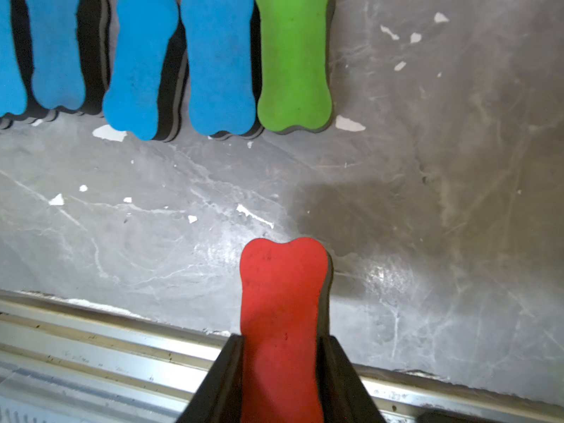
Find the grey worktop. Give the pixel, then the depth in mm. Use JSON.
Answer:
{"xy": [445, 165], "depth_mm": 129}

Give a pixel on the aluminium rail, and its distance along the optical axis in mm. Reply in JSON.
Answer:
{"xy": [79, 329], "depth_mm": 192}

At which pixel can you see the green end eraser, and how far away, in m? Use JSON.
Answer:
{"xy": [293, 66], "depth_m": 0.115}

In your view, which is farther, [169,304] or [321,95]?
[169,304]

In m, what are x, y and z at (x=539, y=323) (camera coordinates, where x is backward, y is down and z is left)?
(-0.132, 0.058, -0.142)

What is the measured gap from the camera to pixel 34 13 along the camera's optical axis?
13.7 cm

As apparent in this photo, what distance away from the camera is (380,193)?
13.7 centimetres

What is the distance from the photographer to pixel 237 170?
0.149 m

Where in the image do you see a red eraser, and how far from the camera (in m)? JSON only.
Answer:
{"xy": [282, 289], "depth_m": 0.093}

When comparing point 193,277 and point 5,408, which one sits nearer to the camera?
point 193,277

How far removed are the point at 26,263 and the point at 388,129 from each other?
0.289m

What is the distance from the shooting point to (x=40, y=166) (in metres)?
0.176

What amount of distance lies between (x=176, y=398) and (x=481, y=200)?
242 mm

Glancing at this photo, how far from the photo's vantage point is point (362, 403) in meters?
0.062

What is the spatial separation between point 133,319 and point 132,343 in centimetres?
2.0

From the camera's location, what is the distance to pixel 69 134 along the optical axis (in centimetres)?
16.7

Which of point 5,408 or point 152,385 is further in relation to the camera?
point 5,408

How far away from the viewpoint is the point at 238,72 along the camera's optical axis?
0.122 m

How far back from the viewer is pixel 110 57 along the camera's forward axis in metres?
0.152

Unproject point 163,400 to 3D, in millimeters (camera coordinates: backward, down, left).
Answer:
(-184, 138, 93)

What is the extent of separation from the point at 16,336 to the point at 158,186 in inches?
7.63
